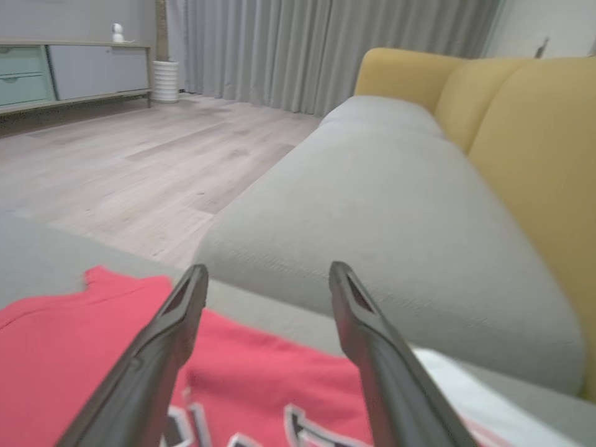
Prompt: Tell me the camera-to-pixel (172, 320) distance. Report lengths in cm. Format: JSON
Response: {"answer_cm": 8}

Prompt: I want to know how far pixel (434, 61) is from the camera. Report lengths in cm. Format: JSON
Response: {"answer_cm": 225}

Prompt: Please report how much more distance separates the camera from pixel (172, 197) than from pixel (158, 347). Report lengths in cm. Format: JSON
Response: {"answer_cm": 119}

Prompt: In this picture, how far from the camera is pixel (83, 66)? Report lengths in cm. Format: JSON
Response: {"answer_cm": 195}

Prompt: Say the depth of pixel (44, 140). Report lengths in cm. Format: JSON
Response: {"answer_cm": 163}

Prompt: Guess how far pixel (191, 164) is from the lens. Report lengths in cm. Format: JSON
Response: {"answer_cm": 162}

